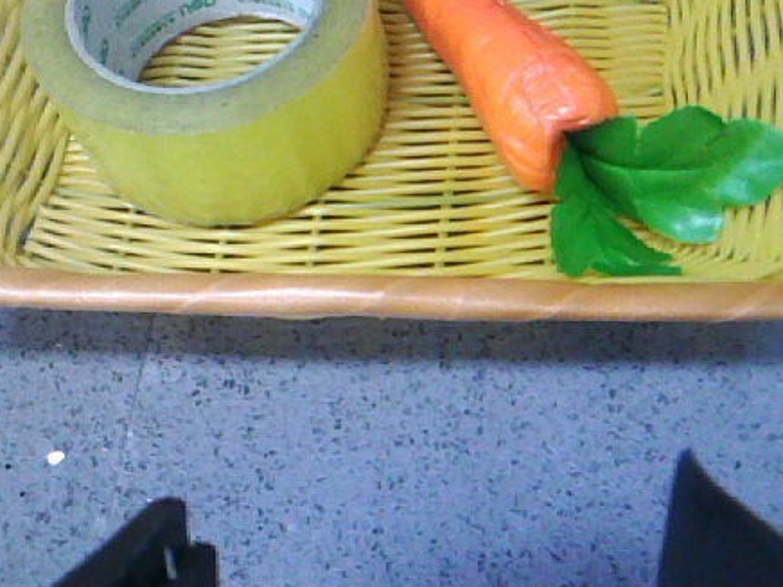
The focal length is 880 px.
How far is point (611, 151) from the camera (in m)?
0.26
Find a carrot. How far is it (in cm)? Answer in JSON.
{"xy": [534, 90], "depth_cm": 27.2}
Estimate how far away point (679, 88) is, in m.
0.31
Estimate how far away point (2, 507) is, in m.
0.27
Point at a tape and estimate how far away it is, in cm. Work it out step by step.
Position in the image: (237, 149)
Edge pixels: (31, 64), (385, 64)
Span in pixels = 385 − 31 = 354 px
Real span ≈ 10.8 cm
Distance = focal length × real span / span in pixels = 880 × 10.8 / 354 = 26.8 cm
